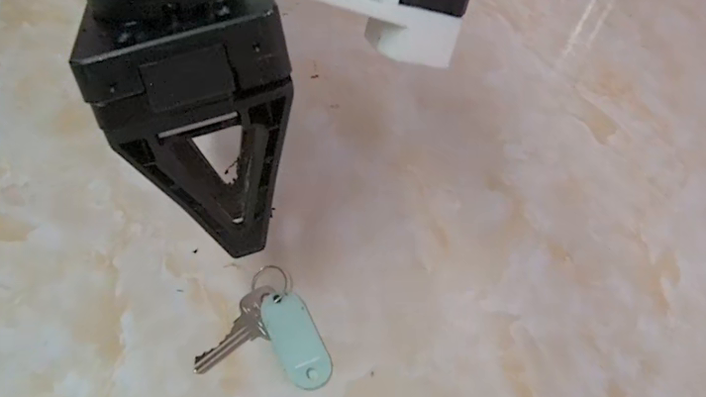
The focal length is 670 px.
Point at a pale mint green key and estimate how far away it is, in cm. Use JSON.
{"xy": [300, 350], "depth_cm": 31.4}
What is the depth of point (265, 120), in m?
0.24
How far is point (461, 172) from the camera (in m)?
0.41
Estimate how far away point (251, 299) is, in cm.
32.4
